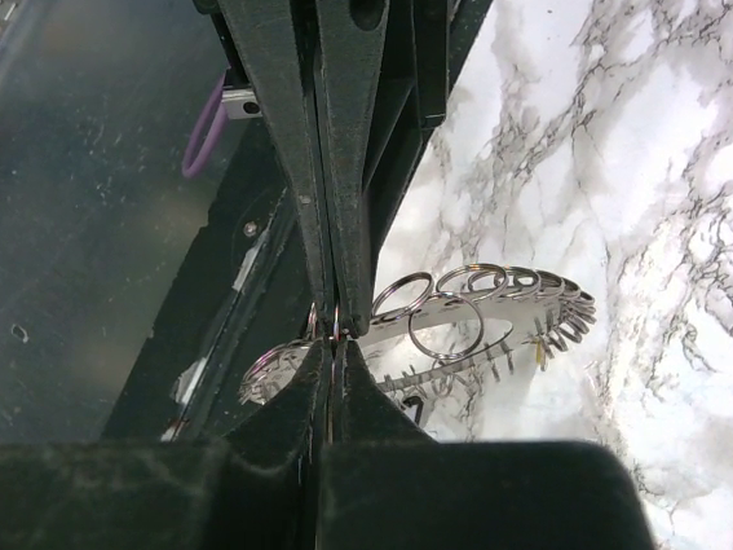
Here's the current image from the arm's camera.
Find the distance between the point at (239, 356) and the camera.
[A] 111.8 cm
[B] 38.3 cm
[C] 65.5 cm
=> [B]
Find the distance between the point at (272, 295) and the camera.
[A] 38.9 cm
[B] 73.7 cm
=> [A]
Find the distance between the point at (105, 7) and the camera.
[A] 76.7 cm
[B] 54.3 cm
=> [B]
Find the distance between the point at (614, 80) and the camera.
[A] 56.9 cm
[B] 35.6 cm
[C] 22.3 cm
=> [B]
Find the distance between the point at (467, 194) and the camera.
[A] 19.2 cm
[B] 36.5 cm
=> [B]
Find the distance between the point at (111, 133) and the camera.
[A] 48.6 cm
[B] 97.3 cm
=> [A]
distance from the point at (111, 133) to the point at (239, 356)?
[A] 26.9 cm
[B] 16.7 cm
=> [A]
